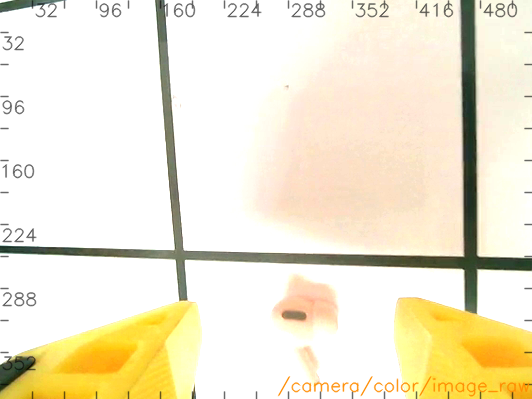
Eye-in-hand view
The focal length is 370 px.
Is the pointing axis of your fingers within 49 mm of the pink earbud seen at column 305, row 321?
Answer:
yes
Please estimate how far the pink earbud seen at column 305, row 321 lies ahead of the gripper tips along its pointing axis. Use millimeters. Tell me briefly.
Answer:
Something like 17 mm.
